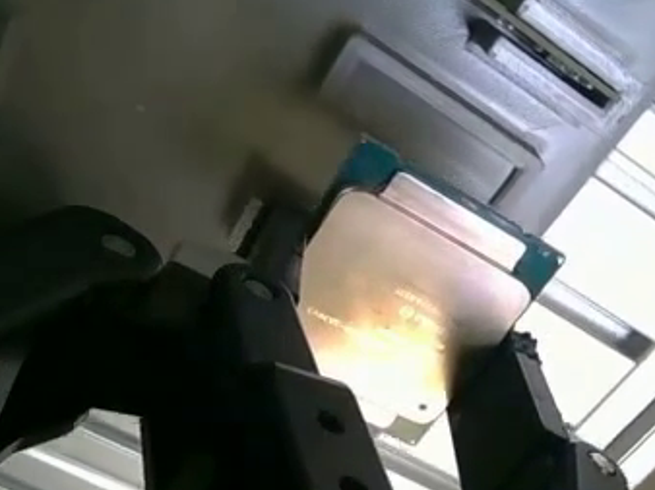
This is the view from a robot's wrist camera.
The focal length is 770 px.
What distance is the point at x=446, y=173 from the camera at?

Approx. 197 mm

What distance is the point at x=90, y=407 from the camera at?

Approx. 99 mm

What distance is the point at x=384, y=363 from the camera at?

Approx. 146 mm

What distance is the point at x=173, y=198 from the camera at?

Approx. 212 mm

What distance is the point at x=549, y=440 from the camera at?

Approx. 121 mm

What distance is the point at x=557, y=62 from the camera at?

Approx. 174 mm

